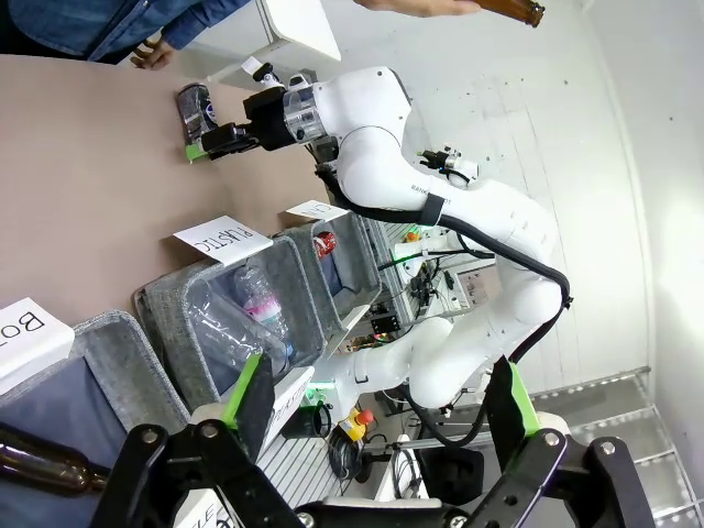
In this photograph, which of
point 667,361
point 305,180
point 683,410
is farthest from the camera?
point 667,361

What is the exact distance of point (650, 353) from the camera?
3020 millimetres

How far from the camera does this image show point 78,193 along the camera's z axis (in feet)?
1.345

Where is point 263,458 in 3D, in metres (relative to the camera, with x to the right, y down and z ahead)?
(-0.195, 0.415, 0.800)

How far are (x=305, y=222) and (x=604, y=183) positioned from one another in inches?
114.49

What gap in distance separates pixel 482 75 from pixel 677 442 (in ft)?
12.038

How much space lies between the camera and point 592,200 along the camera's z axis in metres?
2.821

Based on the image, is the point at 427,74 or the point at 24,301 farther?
the point at 427,74

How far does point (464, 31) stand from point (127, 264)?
3.120m

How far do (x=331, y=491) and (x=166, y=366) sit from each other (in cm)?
75.8

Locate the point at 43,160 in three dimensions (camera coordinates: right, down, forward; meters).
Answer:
(-0.371, -0.132, 0.365)

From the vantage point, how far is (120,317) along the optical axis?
0.351 metres

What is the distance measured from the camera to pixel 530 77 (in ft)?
8.739

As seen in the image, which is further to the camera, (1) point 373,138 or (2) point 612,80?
(2) point 612,80

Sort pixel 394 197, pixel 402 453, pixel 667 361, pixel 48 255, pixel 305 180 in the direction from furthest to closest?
pixel 667 361
pixel 402 453
pixel 305 180
pixel 394 197
pixel 48 255

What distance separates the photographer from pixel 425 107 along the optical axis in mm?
2984

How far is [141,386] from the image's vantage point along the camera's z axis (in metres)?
0.404

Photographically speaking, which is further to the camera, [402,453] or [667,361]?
[667,361]

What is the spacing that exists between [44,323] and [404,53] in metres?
3.209

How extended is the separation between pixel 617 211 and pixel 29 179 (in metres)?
3.559

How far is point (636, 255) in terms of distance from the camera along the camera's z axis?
9.272 feet

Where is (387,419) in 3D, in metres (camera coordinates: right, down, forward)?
(0.303, 1.272, 3.225)

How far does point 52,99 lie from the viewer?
0.376 m
